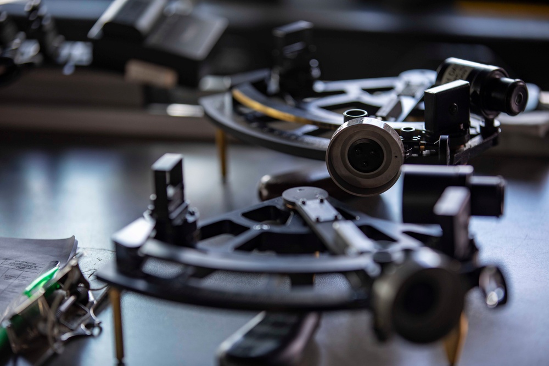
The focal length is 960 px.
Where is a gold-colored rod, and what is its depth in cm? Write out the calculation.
Position in the image: (222, 151)
Endpoints: (218, 128), (224, 182)
Apparent size = √((224 - 218)² + (182 - 128)²) = 54 px
Physical size ≈ 4.9 cm
Depth = focal length · physical size / apparent size = 960 · 4.9 / 54 = 87.1 cm
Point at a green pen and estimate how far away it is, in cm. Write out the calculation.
Position in the image: (40, 281)
Endpoints: (23, 294), (59, 266)
Apparent size = √((59 - 23)² + (294 - 266)²) = 46 px
Physical size ≈ 3.0 cm
Depth = focal length · physical size / apparent size = 960 · 3.0 / 46 = 62.6 cm
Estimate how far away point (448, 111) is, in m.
0.67
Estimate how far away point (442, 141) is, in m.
0.66
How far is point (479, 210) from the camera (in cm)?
57.9
